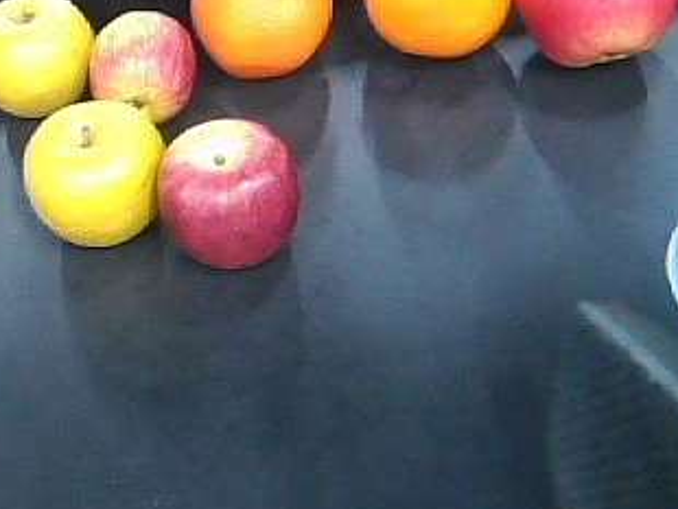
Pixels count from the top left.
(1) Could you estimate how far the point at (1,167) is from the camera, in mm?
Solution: 662 mm.
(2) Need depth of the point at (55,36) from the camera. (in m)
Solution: 0.647 m.
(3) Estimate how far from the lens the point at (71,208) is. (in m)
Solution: 0.569 m.
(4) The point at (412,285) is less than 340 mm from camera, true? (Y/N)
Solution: N.
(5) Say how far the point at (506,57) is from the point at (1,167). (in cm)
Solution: 32.9 cm.
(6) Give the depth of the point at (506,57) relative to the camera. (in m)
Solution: 0.700 m.
